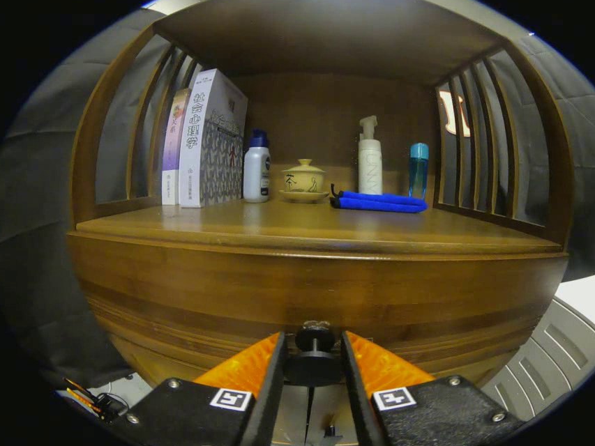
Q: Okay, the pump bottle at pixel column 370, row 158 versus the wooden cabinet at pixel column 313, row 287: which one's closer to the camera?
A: It's the wooden cabinet.
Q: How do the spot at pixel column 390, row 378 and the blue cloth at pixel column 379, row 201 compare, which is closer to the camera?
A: That would be the spot at pixel column 390, row 378.
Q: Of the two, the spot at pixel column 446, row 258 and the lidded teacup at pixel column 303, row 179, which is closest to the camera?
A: The spot at pixel column 446, row 258 is nearer the lens.
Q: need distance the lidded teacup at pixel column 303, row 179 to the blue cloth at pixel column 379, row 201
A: About 127 mm apart.
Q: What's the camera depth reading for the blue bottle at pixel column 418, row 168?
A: Maybe 365 mm.
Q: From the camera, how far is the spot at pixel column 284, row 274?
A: 146 mm.
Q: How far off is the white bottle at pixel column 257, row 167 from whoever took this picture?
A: It's about 352 mm away.
